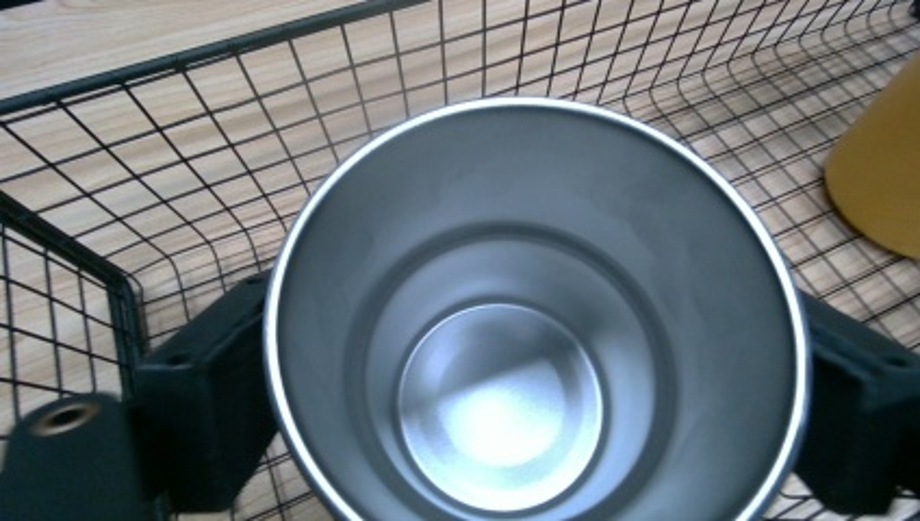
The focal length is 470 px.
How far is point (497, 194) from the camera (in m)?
0.11
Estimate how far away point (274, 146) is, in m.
0.19
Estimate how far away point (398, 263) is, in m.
0.11
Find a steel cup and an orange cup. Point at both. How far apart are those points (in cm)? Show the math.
Steel cup: at (532, 270), depth ≈ 13.3 cm
Orange cup: at (879, 163), depth ≈ 15.1 cm
Gap across the image ≈ 12.0 cm
Depth gap = 15.1 − 13.3 = 1.8 cm
Distance = √(gap across the image² + depth gap²) = √(12.0² + 1.8²) = 12.1 cm
